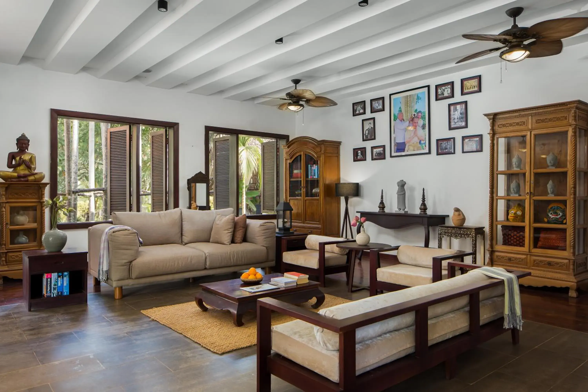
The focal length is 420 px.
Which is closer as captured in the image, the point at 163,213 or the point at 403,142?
the point at 163,213

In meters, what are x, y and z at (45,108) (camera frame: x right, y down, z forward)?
(-3.45, -1.22, 5.81)

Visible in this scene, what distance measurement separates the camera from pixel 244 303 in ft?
11.0

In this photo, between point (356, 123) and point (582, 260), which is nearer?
point (582, 260)

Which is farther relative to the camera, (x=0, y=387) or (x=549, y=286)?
(x=549, y=286)

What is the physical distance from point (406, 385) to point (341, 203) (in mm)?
5432

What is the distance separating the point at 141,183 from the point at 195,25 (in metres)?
3.28

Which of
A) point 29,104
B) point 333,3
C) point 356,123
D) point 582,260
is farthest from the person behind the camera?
point 356,123

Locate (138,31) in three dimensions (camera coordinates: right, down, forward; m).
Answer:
(-1.78, -1.89, 4.81)

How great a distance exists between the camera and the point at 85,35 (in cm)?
459

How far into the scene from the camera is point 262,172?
8.62 metres

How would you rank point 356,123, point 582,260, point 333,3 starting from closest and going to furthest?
point 333,3 → point 582,260 → point 356,123

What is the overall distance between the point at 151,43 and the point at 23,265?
9.06 ft

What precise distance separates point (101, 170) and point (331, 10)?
4.64 meters

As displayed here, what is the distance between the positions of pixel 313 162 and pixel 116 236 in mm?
4104

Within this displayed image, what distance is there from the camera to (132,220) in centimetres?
501

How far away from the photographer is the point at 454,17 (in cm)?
421

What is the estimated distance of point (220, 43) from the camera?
4.97 m

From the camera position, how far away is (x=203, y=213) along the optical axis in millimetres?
5625

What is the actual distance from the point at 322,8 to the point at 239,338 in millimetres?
3024

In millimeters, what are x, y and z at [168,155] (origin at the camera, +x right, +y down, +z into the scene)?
(-2134, -694, 7098)

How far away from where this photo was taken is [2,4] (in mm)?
3773

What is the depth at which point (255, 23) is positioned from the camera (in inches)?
172
